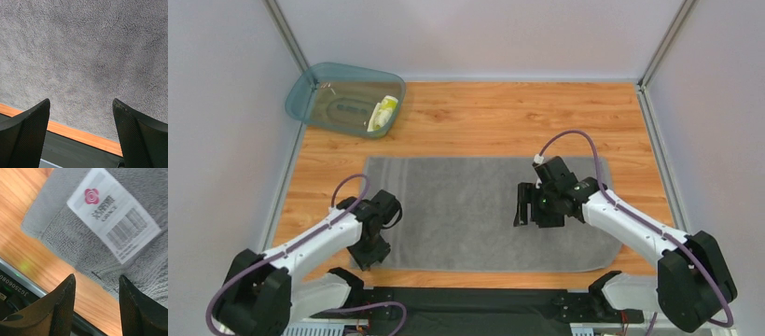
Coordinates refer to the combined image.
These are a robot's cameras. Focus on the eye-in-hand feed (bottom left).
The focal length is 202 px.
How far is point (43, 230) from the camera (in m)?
0.14
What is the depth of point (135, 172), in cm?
10.6
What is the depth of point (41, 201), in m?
0.13
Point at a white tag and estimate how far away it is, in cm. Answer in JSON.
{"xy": [113, 219], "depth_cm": 12.5}
